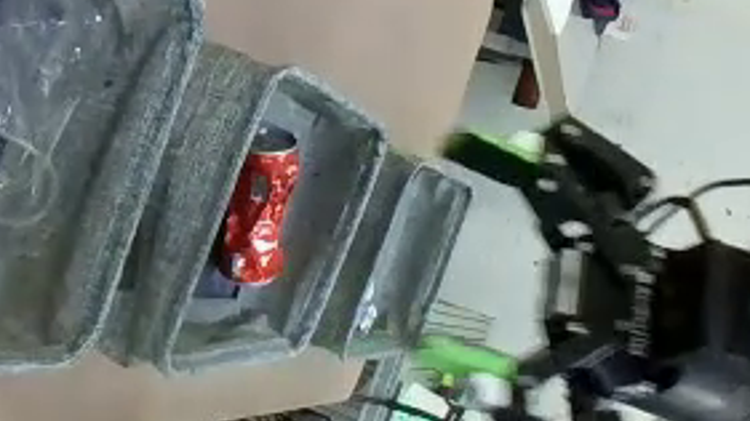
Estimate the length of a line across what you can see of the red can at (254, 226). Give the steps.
Actual size ≈ 12.8 cm
Edge pixels: (245, 284), (271, 129)
Apparent size = √((271 − 245)² + (284 − 129)²) = 157 px
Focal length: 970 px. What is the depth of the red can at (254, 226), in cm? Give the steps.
Depth = focal length × actual size ÷ apparent size = 970 × 12.8 ÷ 157 = 79.1 cm
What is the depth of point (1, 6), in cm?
47.6
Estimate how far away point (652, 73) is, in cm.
372.0
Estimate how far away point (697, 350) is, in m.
0.371
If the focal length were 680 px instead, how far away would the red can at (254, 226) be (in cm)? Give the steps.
Depth = focal length × actual size ÷ apparent size = 680 × 12.8 ÷ 157 = 55.4 cm
